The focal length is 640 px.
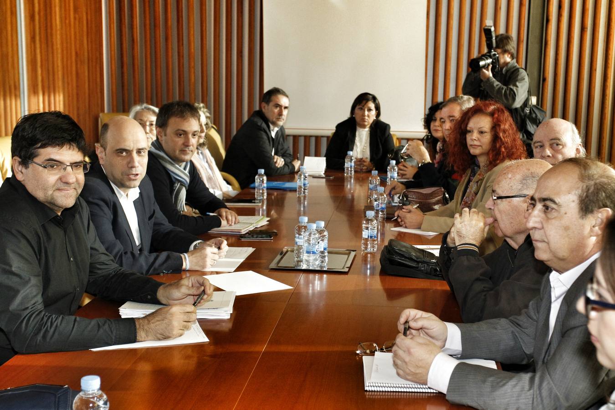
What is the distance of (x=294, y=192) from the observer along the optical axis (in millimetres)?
4703

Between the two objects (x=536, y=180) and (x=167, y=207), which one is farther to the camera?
(x=167, y=207)

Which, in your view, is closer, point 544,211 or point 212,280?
point 544,211

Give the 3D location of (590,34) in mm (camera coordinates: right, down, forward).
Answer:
(3032, -1830, 6902)

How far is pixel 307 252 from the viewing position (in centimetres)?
261

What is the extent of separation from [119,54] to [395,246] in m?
6.04

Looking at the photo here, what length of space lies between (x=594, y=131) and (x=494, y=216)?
5305mm

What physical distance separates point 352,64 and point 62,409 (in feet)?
21.3

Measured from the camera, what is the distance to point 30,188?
6.39 ft

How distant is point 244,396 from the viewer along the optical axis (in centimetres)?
146

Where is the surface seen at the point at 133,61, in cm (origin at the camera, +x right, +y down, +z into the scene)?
(-206, -170, 759)

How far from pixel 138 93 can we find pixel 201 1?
4.30 feet

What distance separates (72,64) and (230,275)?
5.02 meters

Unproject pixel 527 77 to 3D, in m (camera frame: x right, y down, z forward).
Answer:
(1.83, -1.06, 5.34)

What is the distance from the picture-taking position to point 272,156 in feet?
19.0

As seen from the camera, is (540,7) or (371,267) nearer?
(371,267)

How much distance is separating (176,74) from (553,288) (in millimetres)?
6588

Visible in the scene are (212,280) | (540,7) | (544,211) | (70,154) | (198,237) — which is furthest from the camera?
(540,7)

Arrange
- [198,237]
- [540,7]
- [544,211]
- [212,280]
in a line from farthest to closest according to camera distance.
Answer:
[540,7] > [198,237] > [212,280] > [544,211]

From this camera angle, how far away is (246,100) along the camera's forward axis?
7.64 metres

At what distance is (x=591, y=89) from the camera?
691cm

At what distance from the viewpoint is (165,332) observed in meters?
1.76

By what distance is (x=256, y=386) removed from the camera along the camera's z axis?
1.51 metres
